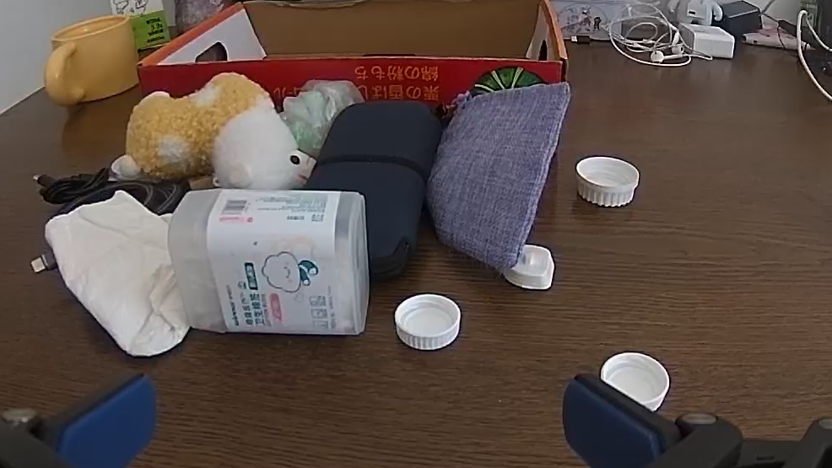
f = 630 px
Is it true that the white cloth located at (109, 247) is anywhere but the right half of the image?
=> yes
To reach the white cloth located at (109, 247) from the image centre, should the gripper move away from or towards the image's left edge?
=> towards
